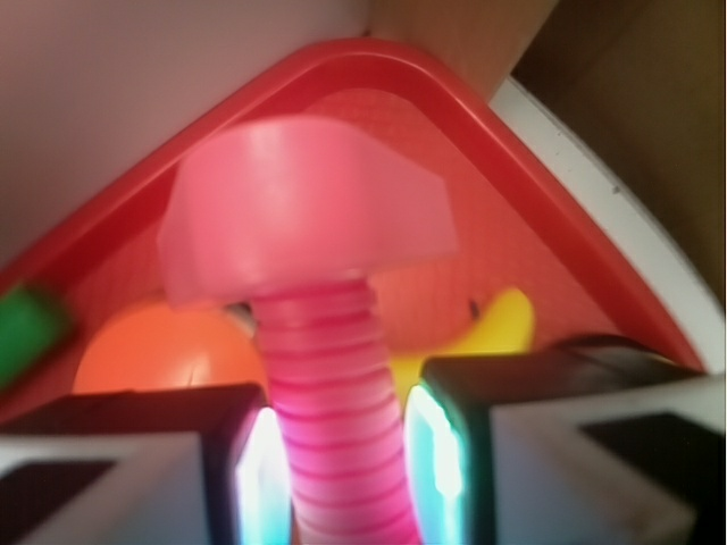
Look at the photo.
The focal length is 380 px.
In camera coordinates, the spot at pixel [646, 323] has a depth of 15.6cm.
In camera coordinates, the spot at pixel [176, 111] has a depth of 14.5cm.
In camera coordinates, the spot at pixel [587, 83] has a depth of 18.3cm.
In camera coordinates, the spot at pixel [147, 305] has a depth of 12.7cm.
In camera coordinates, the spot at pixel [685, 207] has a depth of 17.8cm.
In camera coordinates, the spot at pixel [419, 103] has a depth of 17.3cm.
